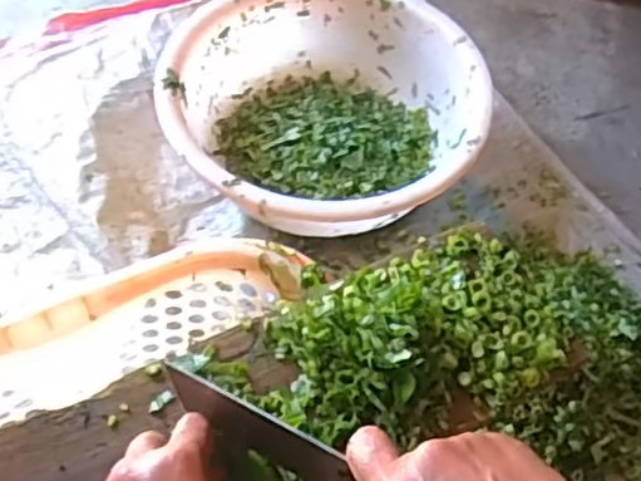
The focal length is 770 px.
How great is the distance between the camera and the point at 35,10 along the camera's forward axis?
3.482 ft

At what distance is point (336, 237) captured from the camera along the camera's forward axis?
880 mm

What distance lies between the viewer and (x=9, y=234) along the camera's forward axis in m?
0.847

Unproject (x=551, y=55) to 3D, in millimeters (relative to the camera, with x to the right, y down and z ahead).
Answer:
(325, -259, 1079)

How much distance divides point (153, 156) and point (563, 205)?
19.48 inches

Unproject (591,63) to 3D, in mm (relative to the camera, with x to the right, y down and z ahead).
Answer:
(381, -249, 1080)

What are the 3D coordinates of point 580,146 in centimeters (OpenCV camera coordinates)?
(33.5, -12.2, 99.1)

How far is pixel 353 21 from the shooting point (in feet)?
3.208

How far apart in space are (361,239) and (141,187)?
259 millimetres

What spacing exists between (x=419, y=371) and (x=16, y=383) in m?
0.353

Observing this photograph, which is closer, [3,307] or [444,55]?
[3,307]

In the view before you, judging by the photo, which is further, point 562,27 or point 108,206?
point 562,27

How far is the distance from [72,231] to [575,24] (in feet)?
2.523

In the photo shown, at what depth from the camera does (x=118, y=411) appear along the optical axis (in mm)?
501

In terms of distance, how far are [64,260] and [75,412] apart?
0.348 meters

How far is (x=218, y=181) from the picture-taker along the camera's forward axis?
0.778 meters

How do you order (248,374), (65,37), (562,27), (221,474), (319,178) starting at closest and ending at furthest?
1. (221,474)
2. (248,374)
3. (319,178)
4. (65,37)
5. (562,27)

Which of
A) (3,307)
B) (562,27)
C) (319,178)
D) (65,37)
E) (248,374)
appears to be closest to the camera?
(248,374)

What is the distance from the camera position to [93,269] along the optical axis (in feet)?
2.659

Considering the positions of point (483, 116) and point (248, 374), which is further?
point (483, 116)

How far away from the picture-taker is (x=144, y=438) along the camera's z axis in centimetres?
42.6

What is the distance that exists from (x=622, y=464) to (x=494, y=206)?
32.5cm

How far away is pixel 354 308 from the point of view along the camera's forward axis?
52.9 cm
